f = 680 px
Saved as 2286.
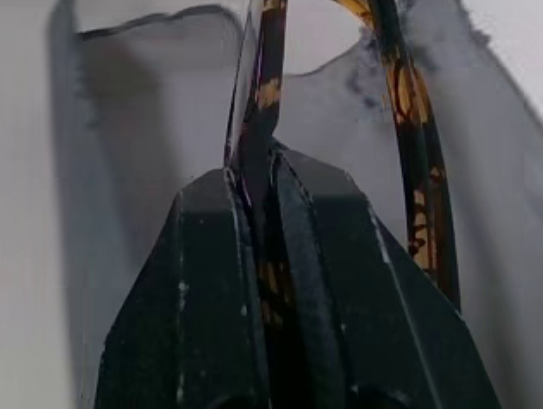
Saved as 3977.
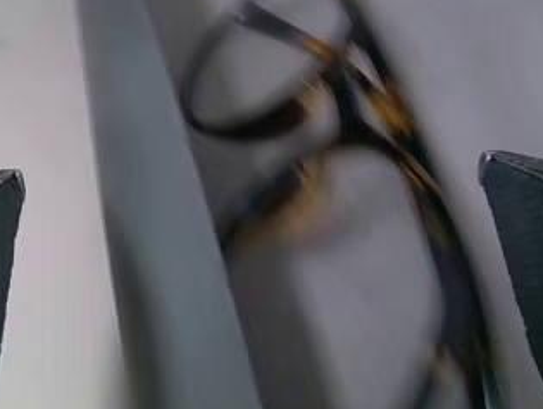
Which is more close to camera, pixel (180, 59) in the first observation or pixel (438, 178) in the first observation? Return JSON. {"value": "pixel (438, 178) in the first observation"}
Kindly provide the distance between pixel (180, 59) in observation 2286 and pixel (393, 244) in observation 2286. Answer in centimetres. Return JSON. {"value_cm": 13.6}
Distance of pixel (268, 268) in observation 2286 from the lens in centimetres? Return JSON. {"value_cm": 7.9}
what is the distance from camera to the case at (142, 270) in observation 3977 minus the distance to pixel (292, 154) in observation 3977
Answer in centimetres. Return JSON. {"value_cm": -4.9}
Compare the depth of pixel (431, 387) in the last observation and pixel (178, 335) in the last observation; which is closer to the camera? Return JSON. {"value": "pixel (178, 335) in the last observation"}
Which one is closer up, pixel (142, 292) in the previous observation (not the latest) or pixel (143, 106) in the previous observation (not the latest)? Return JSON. {"value": "pixel (142, 292) in the previous observation (not the latest)"}
